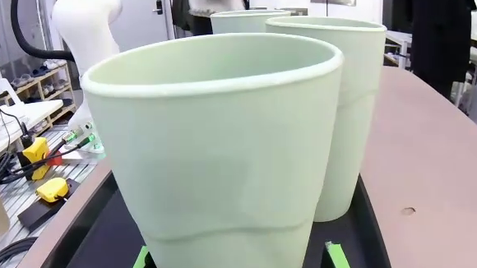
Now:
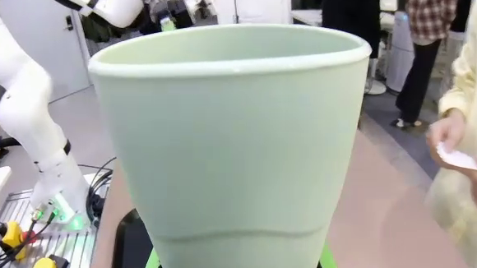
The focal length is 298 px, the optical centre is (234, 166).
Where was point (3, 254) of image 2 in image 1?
[20, 169]
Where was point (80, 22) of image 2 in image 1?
[169, 7]
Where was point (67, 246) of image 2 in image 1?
[90, 174]
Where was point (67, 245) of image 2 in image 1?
[90, 174]
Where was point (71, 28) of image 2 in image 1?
[160, 12]
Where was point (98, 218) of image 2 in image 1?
hidden
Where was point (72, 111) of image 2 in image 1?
hidden
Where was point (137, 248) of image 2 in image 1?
hidden
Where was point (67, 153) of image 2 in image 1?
hidden
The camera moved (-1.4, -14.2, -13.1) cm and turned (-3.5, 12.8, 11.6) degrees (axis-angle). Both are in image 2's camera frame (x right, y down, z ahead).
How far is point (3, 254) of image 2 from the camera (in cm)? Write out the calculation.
Same point in image 1: (20, 169)
Lens distortion: too large to triangulate
Depth by eye ~ 59.5 cm
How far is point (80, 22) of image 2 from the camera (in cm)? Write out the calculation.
Same point in image 1: (169, 7)
Lens distortion: too large to triangulate
Depth by eye ~ 314.9 cm
